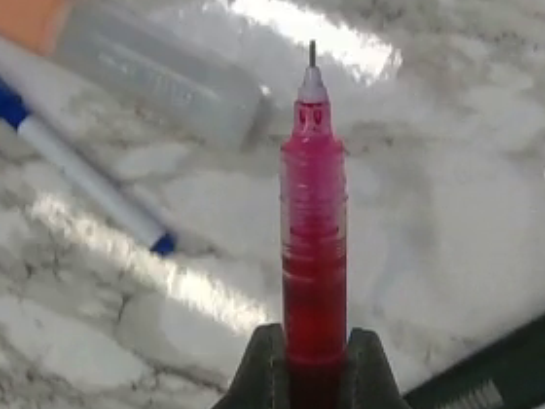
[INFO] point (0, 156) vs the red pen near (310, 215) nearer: the red pen near (310, 215)
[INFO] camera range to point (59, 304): 31 centimetres
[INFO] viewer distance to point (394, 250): 26 centimetres
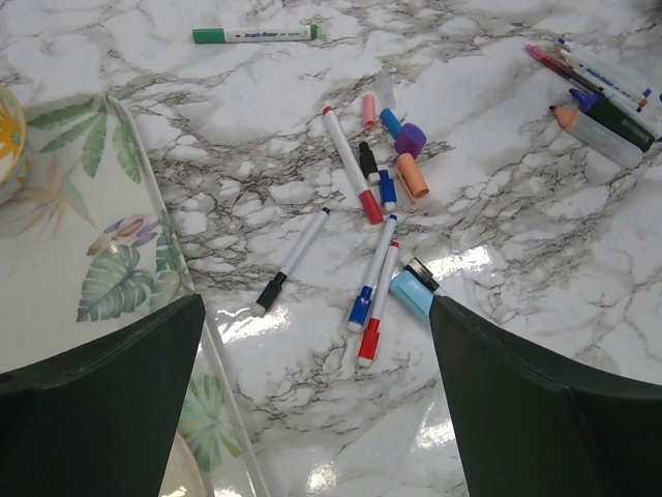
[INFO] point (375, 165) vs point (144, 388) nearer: point (144, 388)
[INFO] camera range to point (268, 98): 39 centimetres
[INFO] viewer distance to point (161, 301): 33 centimetres
